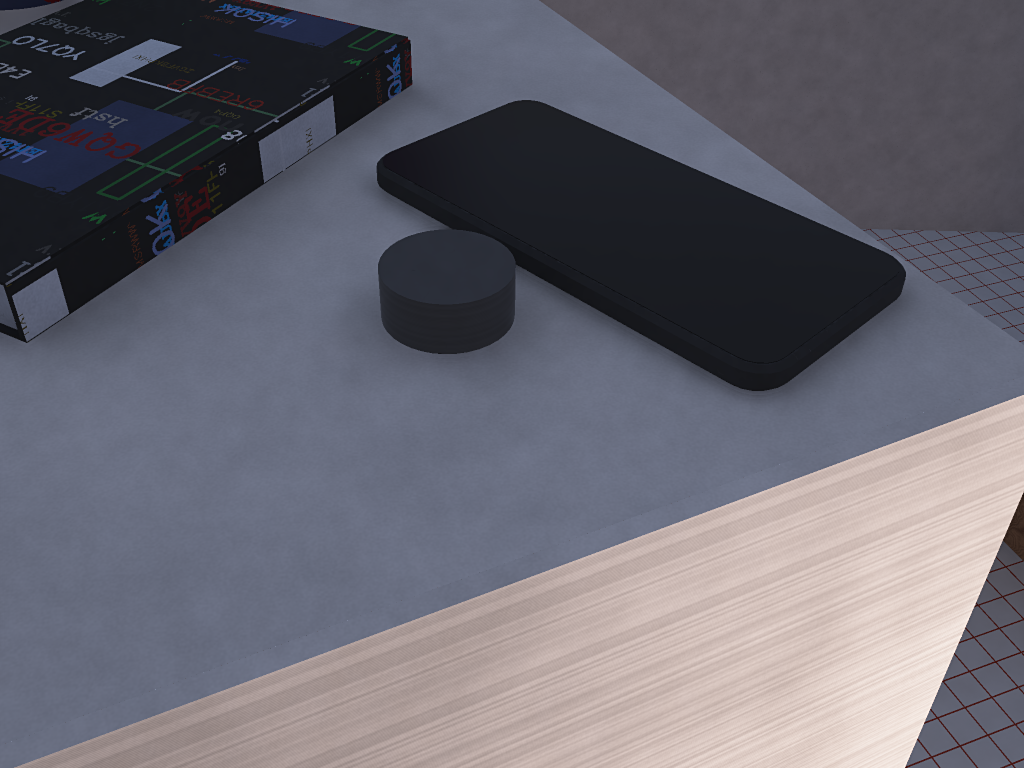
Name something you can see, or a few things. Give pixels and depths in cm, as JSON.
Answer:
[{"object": "phone", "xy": [649, 240], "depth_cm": 30.3}]

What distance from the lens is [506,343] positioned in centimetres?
27.9

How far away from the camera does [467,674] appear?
0.228 meters

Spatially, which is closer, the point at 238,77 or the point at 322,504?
the point at 322,504

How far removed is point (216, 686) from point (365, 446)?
2.66 inches

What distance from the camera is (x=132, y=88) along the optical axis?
351mm

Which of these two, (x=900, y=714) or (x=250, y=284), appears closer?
(x=250, y=284)

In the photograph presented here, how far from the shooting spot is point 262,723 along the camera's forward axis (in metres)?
0.207

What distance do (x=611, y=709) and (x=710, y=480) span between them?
0.064 meters

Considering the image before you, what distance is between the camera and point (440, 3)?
463 mm

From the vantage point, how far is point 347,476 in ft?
0.787

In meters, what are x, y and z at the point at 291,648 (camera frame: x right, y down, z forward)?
(-0.041, 0.049, 0.204)

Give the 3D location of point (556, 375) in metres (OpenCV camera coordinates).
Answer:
(0.011, -0.002, 0.269)

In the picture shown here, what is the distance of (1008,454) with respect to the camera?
0.918 ft

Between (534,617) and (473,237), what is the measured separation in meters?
0.107

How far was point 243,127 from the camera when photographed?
33.1 cm

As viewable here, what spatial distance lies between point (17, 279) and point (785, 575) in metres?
0.198
